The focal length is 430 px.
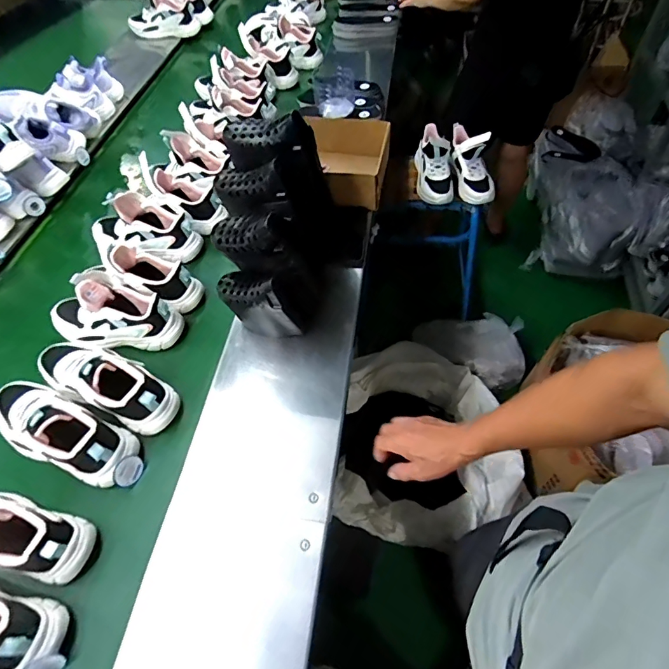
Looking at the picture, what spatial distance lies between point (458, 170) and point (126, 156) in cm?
92.1

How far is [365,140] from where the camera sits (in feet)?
3.483

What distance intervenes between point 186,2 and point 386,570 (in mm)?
1931

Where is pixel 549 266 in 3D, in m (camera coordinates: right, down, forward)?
(0.847, -0.270, 1.632)

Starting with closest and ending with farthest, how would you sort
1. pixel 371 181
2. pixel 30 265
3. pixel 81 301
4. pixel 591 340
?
pixel 81 301, pixel 371 181, pixel 30 265, pixel 591 340

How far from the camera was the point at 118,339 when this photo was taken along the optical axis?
0.828 metres

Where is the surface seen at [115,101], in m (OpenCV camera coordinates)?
(-0.646, -0.693, 1.269)

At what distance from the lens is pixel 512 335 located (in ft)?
4.662

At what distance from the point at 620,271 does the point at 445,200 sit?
87.2cm

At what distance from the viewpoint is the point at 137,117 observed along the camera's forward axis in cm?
133.2

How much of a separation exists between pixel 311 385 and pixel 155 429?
266mm

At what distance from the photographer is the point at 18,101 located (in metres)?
1.063

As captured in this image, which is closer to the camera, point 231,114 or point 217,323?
point 217,323

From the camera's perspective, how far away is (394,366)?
1320 mm

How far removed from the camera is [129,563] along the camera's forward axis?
0.688 metres

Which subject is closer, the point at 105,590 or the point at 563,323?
the point at 105,590

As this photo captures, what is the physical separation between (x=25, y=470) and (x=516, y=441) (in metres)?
0.744

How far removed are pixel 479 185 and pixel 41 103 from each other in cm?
113.3

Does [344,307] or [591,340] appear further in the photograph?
[591,340]

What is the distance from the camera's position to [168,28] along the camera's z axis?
57.69 inches

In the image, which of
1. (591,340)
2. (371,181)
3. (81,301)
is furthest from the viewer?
(591,340)

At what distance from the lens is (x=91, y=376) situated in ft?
2.269

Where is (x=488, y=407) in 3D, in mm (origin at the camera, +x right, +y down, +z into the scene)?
(471, 220, 1303)
